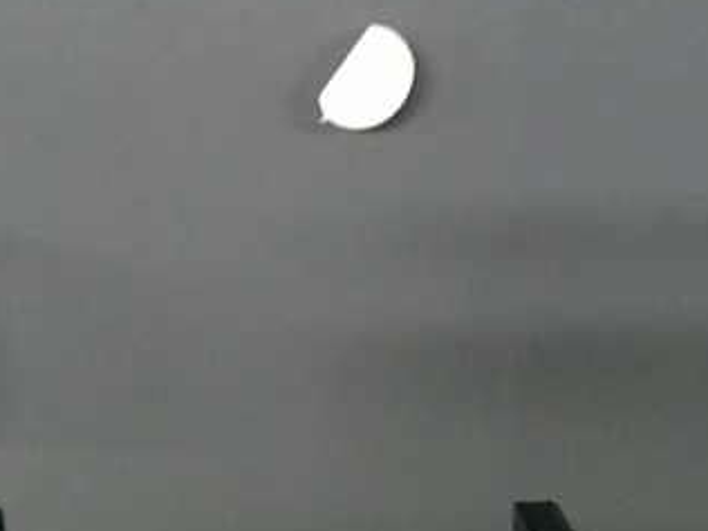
(1) Report the depth value at the surface at (435,377).
1) 0.293 m
2) 1.170 m
3) 2.339 m
4) 0.585 m
Solution: 4
(2) distance camera the surface at (411,77)
1) 1.002 m
2) 0.259 m
3) 0.510 m
4) 1.969 m
Solution: 3
(3) what depth is the surface at (438,395) at
1) 0.287 m
2) 0.589 m
Solution: 2
(4) Guess how far the surface at (675,86) is from the lens.
1) 1.082 m
2) 2.235 m
3) 0.523 m
Solution: 3
